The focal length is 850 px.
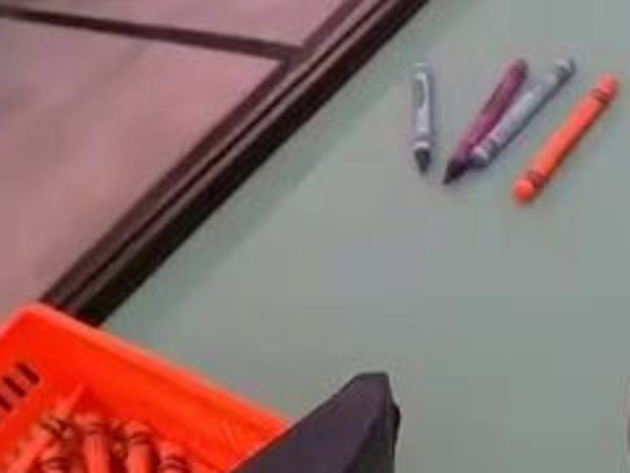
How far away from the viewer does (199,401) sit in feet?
0.898

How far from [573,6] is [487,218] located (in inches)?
6.40

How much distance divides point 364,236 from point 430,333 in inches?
2.72

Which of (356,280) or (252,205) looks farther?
(252,205)

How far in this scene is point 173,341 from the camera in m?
0.366

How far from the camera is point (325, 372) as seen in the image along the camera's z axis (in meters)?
0.321

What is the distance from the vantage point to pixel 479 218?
35.2cm

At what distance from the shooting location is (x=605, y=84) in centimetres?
37.2

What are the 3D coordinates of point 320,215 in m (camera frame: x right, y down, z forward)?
(0.004, -0.009, 0.393)

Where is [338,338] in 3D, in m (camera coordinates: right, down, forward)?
(0.010, 0.040, 0.332)

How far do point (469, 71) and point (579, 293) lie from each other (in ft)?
0.552

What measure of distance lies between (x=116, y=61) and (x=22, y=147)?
0.356 meters

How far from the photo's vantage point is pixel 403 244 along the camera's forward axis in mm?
358

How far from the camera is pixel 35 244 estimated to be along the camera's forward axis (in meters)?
1.908

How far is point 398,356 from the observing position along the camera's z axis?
31.3 cm

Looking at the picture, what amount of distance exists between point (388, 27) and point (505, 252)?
0.200 metres

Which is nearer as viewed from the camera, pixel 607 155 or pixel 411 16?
pixel 607 155

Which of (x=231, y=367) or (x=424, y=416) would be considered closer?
(x=424, y=416)

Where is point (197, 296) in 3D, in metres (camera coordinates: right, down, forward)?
(-0.050, 0.027, 0.383)

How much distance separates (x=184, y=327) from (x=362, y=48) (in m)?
0.197

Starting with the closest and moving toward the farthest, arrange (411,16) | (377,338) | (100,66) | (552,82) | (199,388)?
(199,388)
(377,338)
(552,82)
(411,16)
(100,66)

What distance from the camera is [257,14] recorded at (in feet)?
7.570

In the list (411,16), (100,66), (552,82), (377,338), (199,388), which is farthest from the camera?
(100,66)
